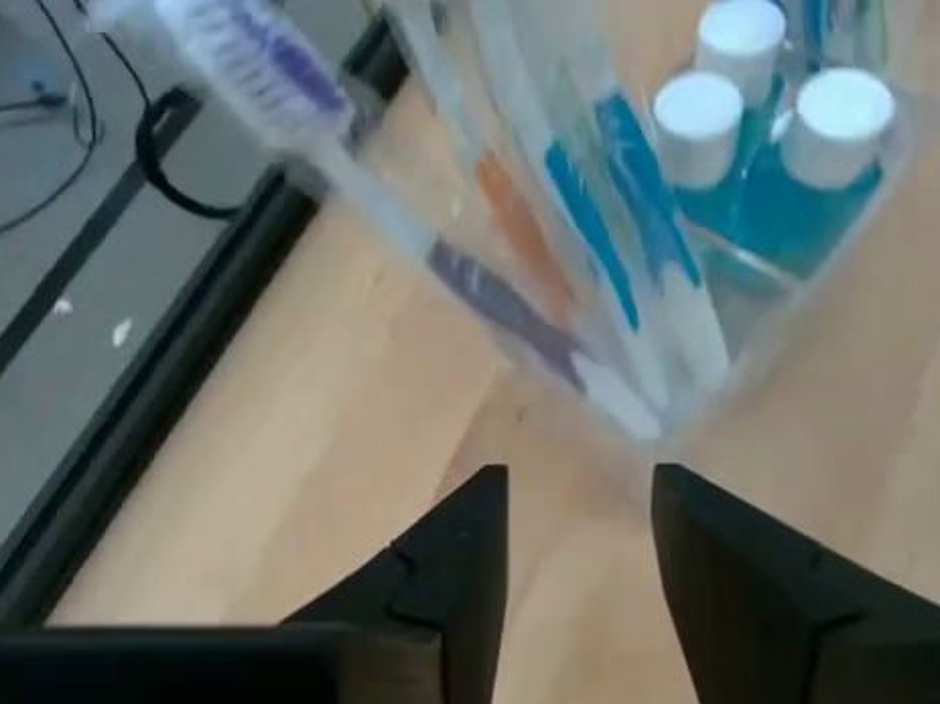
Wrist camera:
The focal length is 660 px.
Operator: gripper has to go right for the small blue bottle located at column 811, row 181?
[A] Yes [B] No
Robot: [A] Yes
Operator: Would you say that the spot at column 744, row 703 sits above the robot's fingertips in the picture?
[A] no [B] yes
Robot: [A] no
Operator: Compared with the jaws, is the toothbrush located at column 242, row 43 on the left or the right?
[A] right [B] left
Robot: [B] left
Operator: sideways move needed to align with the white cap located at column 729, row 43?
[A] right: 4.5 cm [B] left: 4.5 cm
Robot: [A] right: 4.5 cm
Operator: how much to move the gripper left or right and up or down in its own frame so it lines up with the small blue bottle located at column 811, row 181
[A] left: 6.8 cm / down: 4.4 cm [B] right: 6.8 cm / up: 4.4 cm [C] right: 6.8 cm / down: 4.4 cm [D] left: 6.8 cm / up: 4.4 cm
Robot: [B] right: 6.8 cm / up: 4.4 cm
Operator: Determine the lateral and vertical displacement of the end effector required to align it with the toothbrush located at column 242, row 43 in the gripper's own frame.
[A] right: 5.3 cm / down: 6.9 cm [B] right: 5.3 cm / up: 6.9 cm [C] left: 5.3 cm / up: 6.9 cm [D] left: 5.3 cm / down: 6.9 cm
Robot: [C] left: 5.3 cm / up: 6.9 cm
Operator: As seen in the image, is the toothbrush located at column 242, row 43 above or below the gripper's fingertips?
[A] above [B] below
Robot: [A] above
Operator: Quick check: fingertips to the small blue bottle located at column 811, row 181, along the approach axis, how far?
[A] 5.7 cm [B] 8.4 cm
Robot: [B] 8.4 cm
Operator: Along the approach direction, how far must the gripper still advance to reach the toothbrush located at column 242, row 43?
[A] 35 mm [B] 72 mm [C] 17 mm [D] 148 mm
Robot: [C] 17 mm
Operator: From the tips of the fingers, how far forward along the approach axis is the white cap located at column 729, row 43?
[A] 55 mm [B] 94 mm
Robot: [B] 94 mm
